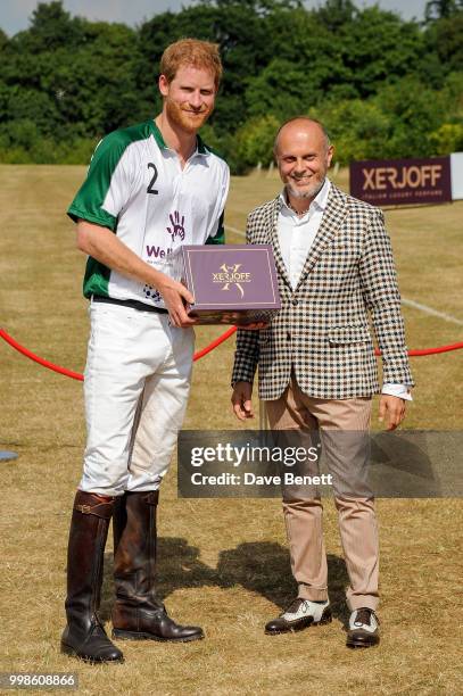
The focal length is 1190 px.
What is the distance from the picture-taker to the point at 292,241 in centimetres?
516

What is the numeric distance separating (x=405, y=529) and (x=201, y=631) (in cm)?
209

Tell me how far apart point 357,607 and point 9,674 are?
1499 mm

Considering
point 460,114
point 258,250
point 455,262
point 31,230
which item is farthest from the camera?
point 460,114

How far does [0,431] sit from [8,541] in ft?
10.1

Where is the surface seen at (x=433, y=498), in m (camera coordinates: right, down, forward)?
(1.31, 0.97, 7.69)

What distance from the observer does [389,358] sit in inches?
201

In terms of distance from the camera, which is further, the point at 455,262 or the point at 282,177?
the point at 455,262

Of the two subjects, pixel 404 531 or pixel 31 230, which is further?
pixel 31 230

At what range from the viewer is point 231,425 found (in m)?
10.1

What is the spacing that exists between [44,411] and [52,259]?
44.9 ft

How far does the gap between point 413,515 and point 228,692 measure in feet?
9.48

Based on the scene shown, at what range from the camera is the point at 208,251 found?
191 inches

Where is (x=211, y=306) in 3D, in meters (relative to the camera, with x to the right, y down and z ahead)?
(-0.08, -0.16, 4.71)

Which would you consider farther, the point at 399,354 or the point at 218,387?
the point at 218,387

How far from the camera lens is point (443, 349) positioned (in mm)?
8055

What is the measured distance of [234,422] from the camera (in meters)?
10.2

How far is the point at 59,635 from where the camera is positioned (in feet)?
17.4

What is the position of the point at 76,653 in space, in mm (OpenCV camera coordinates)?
(-645, 1273, 4973)

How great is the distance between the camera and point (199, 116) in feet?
16.2

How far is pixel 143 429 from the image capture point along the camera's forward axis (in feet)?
17.0

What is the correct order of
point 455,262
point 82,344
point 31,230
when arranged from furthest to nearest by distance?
1. point 31,230
2. point 455,262
3. point 82,344

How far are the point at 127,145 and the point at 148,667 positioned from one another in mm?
2143
